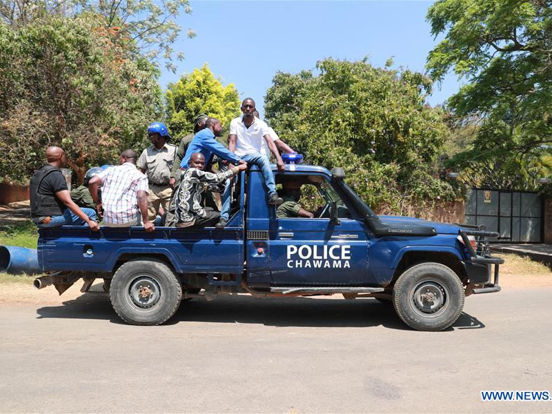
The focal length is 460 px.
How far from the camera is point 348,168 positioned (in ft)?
44.6

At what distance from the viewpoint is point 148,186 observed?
7.24m

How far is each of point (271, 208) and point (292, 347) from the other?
1712mm

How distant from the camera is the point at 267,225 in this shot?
5759 mm

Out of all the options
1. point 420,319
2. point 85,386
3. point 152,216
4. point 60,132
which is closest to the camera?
point 85,386

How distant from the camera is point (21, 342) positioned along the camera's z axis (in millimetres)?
5064

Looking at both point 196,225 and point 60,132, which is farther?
point 60,132

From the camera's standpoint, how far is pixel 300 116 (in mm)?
14324

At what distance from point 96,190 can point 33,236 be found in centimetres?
788

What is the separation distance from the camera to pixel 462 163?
16.5m

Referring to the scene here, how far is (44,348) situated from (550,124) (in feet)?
56.0

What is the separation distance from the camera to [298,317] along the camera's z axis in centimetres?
646

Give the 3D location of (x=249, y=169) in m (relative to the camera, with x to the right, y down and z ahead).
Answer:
(-0.34, -0.48, 5.90)

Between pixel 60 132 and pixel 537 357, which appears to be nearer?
pixel 537 357

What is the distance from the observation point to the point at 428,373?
4.27 meters

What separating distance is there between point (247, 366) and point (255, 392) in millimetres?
627

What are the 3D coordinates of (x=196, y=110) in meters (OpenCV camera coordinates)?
(-4.15, -5.06, 24.31)

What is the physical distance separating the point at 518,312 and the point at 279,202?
4.17 m

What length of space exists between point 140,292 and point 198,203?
1381 mm

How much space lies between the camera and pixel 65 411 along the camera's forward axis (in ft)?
11.2

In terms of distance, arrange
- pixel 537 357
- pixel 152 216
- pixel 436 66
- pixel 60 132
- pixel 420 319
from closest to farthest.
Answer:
pixel 537 357, pixel 420 319, pixel 152 216, pixel 60 132, pixel 436 66

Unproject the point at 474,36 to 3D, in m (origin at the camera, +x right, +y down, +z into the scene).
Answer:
(6.80, -5.85, 15.79)

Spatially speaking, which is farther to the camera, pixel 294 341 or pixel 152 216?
pixel 152 216
